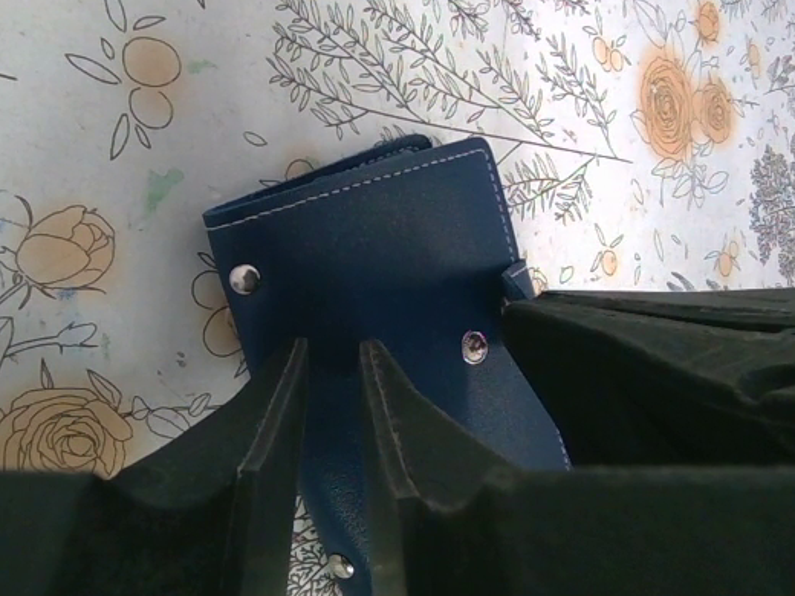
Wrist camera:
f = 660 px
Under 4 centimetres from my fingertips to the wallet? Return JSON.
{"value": true}

